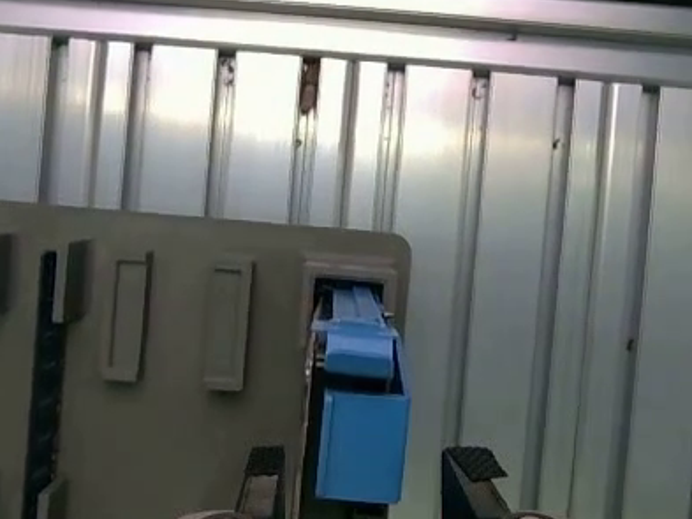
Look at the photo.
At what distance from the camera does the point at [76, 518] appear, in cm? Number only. 32.9
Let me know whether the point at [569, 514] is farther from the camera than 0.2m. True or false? True.
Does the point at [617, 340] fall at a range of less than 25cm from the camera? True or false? False.
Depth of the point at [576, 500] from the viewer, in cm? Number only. 34.2
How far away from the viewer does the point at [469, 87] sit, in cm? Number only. 32.7
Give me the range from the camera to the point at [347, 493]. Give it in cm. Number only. 17.3
